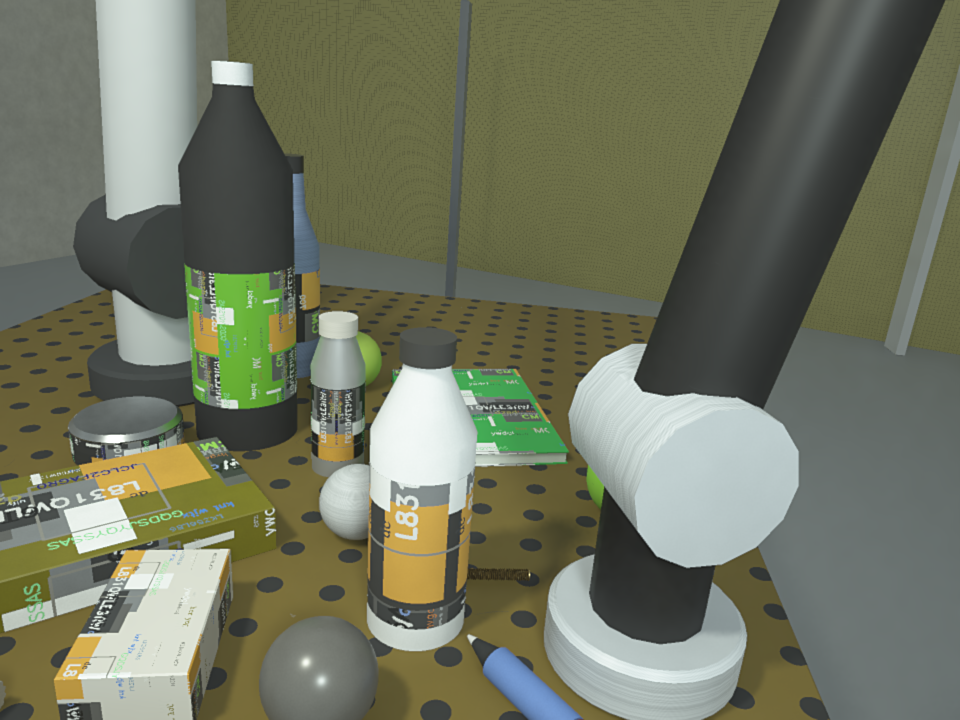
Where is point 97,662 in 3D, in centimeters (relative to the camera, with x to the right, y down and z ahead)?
(-18.1, 14.3, 34.6)

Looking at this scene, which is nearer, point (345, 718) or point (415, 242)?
point (345, 718)

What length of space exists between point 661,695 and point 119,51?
634 mm

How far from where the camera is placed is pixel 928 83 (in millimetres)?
3059

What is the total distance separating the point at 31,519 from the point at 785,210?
1.522ft

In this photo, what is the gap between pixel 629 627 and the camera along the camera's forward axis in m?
0.387

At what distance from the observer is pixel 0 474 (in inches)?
22.25

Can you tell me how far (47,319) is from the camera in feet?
3.012

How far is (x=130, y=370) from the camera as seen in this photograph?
689 millimetres

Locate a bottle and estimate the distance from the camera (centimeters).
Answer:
(239,269), 57.4 centimeters

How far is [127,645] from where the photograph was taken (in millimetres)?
357

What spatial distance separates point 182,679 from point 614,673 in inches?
8.27

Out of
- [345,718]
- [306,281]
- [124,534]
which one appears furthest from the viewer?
[306,281]

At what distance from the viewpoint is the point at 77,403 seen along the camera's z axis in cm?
69.4

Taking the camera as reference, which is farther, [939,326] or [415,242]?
[415,242]

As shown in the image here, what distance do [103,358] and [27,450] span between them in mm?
133

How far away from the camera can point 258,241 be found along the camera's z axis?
573 mm

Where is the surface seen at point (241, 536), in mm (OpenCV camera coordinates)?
(-156, 116, 479)
